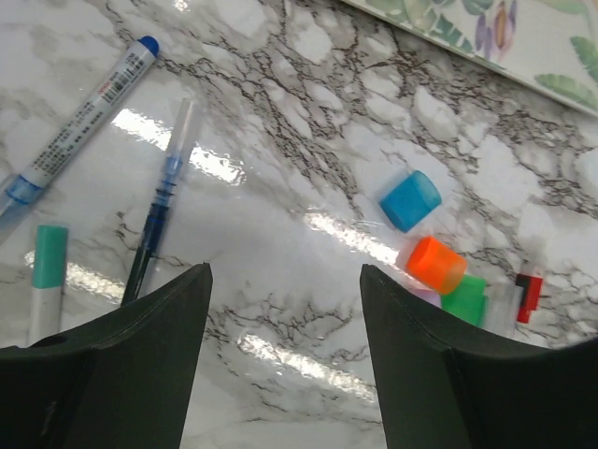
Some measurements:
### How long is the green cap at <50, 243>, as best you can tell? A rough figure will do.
0.03 m.

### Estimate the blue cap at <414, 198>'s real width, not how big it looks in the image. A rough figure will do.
0.03 m.

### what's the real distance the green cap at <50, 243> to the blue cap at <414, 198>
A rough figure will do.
0.20 m.

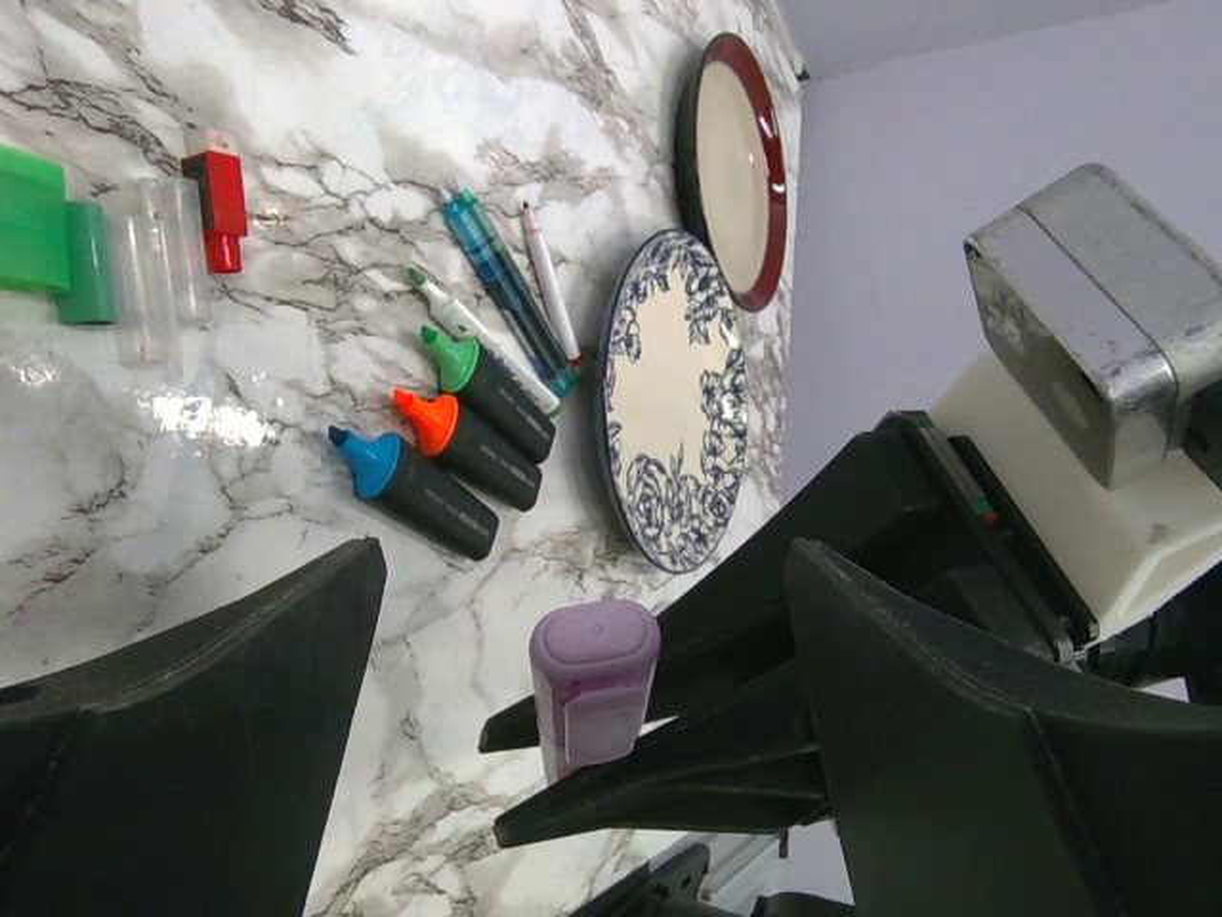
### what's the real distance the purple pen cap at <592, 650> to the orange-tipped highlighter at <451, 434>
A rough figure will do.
0.18 m.

